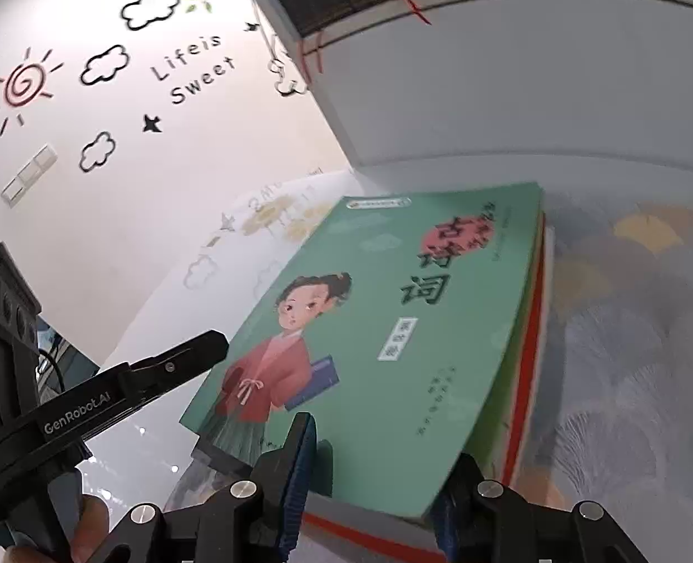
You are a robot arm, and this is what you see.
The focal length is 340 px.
From where the camera stands, is the surface at x=412, y=227 or the grey mat near x=637, y=387 closer?
Answer: the grey mat near x=637, y=387
How far does the cream wall near x=135, y=164 lie from the point of view of this shot?
Answer: 112.2 centimetres
I want to know how far the surface at x=620, y=337 is from the camera.
Answer: 12.2 centimetres
Which is further off, the surface at x=529, y=99 or the surface at x=530, y=282?
Answer: the surface at x=529, y=99
How far away does the surface at x=450, y=318 sit from the point where this was shot?
Answer: 13.0 centimetres
At what distance from the camera does the surface at x=212, y=162 appear?
Answer: 139.2 centimetres
